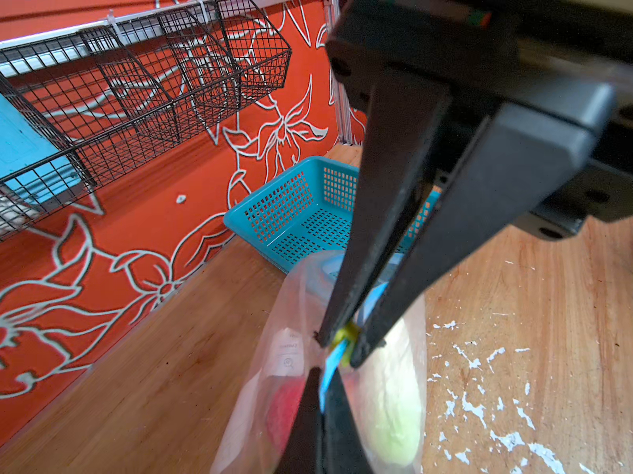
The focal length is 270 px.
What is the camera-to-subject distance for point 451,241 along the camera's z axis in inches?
2.62

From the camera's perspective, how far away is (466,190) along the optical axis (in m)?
0.062

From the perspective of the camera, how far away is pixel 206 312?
496mm

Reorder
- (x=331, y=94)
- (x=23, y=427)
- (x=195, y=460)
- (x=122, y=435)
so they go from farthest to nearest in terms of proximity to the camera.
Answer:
(x=331, y=94) > (x=23, y=427) > (x=122, y=435) > (x=195, y=460)

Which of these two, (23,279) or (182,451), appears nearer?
(182,451)

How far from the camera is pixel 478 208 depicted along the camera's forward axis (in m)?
0.062

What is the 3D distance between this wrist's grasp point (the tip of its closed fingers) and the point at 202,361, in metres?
0.406

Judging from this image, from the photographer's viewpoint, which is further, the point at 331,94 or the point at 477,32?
the point at 331,94

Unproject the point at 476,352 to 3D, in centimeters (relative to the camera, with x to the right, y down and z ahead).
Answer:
(22.0, 14.8, 36.6)

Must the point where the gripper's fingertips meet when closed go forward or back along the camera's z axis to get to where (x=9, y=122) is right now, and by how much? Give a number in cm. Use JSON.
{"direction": "forward", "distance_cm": 16.1}

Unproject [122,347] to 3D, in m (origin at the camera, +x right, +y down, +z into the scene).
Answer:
(-0.337, 0.179, 0.476)

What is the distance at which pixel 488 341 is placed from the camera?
0.373 metres

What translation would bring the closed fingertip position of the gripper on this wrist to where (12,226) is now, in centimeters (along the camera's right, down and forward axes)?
(-28.4, -5.7, 15.8)

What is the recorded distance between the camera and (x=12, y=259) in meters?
0.370

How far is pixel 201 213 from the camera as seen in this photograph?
58.0 cm

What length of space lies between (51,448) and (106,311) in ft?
0.589

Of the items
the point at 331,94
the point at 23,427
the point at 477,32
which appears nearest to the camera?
the point at 477,32

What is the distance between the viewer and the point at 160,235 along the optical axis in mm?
522

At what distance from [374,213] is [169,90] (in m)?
0.523

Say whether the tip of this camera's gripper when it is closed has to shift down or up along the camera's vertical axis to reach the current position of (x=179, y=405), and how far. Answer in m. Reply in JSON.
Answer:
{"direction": "down", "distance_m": 0.177}

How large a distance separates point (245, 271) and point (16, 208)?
338 millimetres

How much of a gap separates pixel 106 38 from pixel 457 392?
2.071 feet

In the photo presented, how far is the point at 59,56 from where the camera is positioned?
32.4cm

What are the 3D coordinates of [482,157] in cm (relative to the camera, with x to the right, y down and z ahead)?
(3.8, -1.7, 6.0)

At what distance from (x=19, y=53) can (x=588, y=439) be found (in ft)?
2.430

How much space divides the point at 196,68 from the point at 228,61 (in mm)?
72

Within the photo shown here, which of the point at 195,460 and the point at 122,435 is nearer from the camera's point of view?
the point at 195,460
